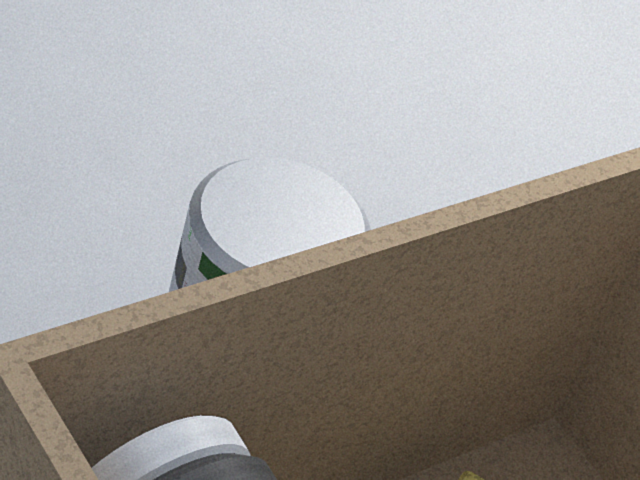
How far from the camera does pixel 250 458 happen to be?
559 millimetres

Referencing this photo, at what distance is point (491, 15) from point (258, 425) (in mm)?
423

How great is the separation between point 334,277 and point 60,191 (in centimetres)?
26.5

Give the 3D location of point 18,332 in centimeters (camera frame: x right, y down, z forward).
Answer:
(-13.1, 4.0, 76.4)

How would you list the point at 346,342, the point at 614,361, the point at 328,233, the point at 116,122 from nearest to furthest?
the point at 346,342 → the point at 328,233 → the point at 614,361 → the point at 116,122

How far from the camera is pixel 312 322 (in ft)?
2.01

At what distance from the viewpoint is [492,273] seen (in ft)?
2.17

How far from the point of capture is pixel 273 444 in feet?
2.17

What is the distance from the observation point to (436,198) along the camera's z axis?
0.88 metres

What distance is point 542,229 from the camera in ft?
2.15

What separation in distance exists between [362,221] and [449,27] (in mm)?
311

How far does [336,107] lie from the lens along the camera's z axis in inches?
36.01

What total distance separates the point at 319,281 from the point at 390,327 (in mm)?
60

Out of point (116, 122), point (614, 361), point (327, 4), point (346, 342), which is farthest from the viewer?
point (327, 4)

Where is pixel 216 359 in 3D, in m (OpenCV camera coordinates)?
(-0.035, 0.041, 0.595)

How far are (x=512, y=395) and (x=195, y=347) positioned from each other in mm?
211

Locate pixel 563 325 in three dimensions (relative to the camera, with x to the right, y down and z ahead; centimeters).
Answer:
(10.1, 3.6, 72.8)

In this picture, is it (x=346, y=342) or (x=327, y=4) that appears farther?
(x=327, y=4)

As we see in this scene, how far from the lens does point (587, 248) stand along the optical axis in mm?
689

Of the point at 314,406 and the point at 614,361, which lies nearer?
the point at 314,406

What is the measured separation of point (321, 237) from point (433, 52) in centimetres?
30.2

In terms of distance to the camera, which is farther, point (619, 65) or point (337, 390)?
point (619, 65)

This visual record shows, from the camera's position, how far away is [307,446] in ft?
2.23
